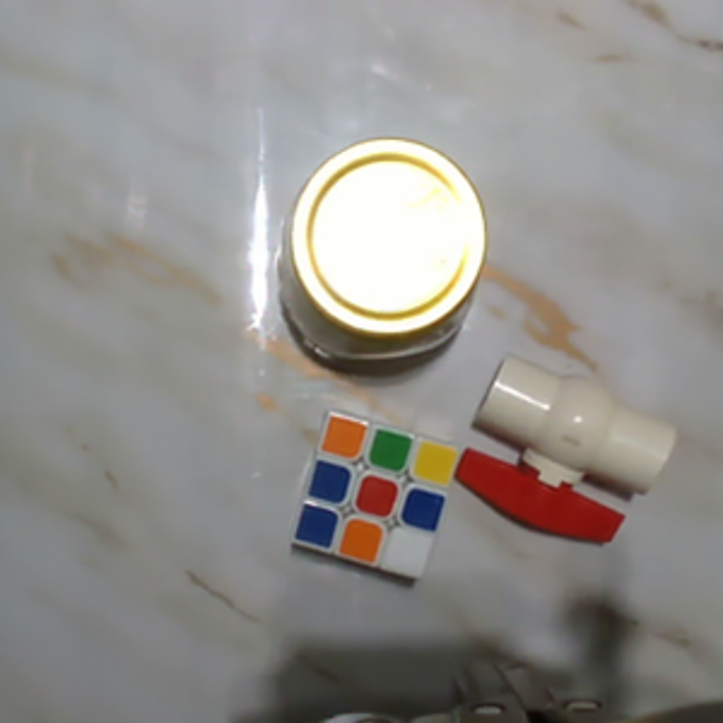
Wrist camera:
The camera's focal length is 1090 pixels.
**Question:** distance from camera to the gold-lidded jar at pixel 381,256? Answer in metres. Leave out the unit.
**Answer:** 0.393

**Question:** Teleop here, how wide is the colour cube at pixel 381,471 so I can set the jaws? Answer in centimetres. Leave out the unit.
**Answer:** 5.4

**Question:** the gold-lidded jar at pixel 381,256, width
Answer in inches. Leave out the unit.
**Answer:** 2.9

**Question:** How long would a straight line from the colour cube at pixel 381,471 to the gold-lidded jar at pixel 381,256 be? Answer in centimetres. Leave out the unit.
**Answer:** 8.5

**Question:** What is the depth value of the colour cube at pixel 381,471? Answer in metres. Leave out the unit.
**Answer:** 0.426

